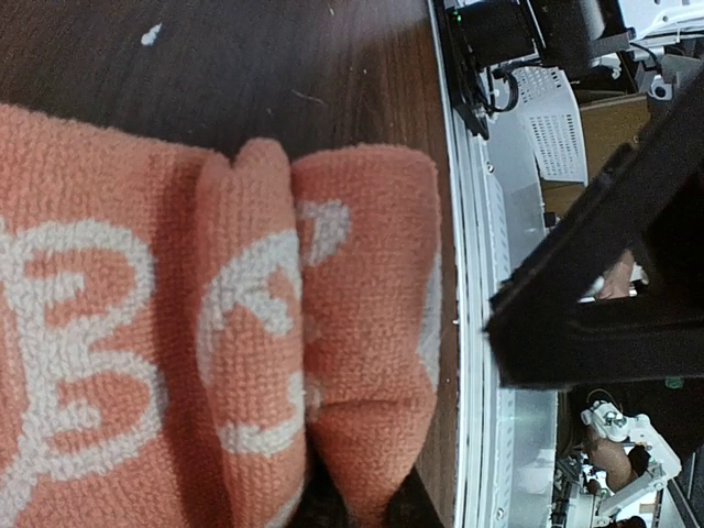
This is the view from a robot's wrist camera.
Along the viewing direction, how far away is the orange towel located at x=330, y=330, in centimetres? about 7.5 cm
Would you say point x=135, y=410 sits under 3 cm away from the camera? no
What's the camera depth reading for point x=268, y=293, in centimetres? about 6.2 cm
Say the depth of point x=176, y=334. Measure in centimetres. about 6.3 cm
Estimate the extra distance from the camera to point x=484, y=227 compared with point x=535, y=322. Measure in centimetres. about 19.7 cm
